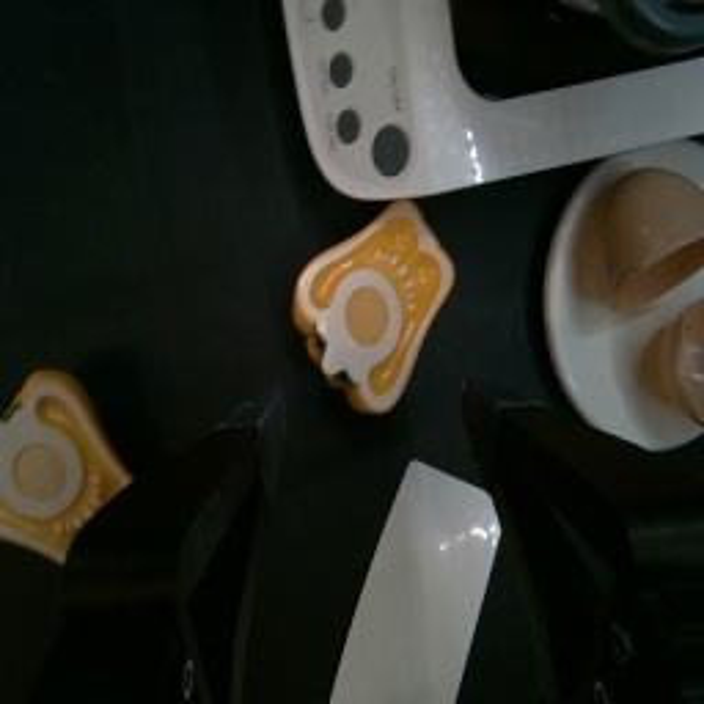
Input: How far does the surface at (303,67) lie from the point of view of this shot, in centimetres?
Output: 15.2 centimetres
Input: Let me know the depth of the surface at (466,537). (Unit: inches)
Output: 7.4 inches
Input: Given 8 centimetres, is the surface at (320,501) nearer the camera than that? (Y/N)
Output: N
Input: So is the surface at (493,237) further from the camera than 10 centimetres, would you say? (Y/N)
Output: Y
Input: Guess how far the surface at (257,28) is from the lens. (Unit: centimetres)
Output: 17.6 centimetres
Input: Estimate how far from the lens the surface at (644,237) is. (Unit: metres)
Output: 0.152 metres
